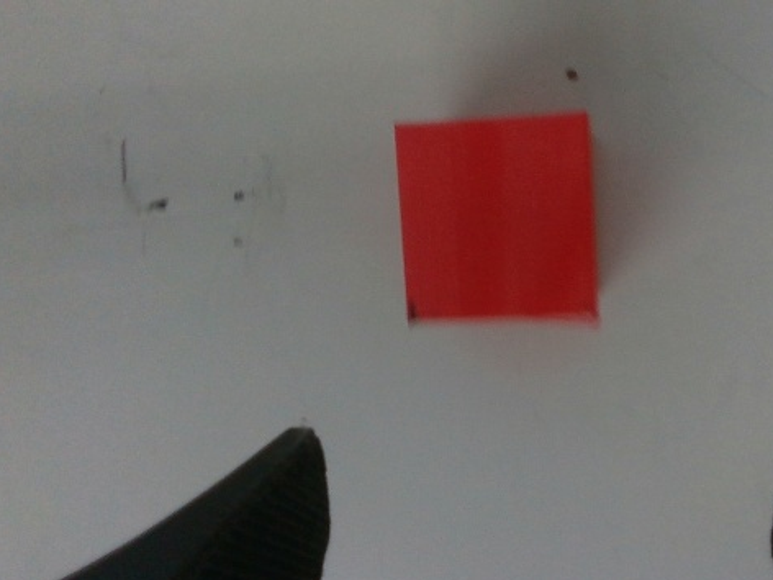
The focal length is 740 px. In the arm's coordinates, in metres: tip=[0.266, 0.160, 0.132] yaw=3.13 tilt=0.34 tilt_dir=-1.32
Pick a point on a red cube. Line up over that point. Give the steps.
Red cube: at (497, 218)
Going straight down, the gripper lands at: (561, 387)
Offset right in the picture ≈ -0.015 m
Offset up in the picture ≈ 0.051 m
Picture right, in the arm's axes = (cos(yaw), sin(yaw)) = (cos(3.13), sin(3.13)) = (-1.000, 0.012)
Picture up, in the arm's axes = (-sin(yaw), cos(yaw)) = (-0.012, -1.000)
Move = offset right · picture right + offset up · picture up = -0.015 · (-1.000, 0.012) + 0.051 · (-0.012, -1.000) = (0.014, -0.051) m
Goal = tip + move = (0.266, 0.160) + (0.014, -0.051) = (0.280, 0.109) m
Length of the move = √(0.014² + (-0.051)²) = 0.053 m
Already lined up (within 0.02 m)? 0.053 ≥ 0.02, so no
